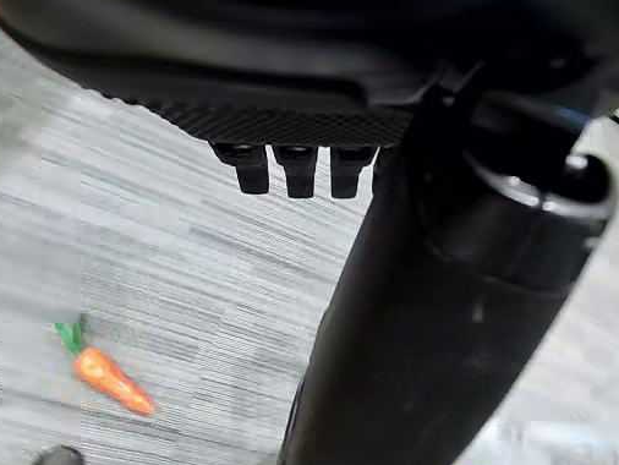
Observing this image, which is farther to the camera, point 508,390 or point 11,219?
point 11,219

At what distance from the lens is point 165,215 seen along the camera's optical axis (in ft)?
2.510

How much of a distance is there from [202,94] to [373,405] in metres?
0.064

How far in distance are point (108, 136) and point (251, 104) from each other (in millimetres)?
847

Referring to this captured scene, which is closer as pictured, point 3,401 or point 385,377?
point 385,377

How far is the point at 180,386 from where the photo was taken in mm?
646

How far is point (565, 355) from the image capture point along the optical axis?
3.331ft

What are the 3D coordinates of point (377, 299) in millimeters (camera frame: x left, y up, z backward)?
(-11, -11, -60)

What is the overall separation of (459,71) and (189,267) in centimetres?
73.8

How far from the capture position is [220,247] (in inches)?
30.63

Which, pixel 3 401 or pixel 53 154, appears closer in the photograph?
pixel 3 401

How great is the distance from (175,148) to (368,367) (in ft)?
2.820

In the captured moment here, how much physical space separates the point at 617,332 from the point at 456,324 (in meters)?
1.514

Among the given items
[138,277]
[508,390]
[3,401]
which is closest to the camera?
[508,390]

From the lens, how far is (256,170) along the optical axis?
0.146m

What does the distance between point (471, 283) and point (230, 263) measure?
0.745m

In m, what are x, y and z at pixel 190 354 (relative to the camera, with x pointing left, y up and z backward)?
(0.210, -0.217, -0.671)

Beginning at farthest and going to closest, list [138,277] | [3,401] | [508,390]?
[138,277]
[3,401]
[508,390]

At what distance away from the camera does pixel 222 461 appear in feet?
2.033

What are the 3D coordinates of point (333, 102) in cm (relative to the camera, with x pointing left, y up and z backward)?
(-0.4, 2.2, -6.2)

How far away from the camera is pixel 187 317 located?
69.7 cm

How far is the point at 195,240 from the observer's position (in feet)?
2.511

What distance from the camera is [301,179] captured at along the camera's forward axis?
15.6 cm
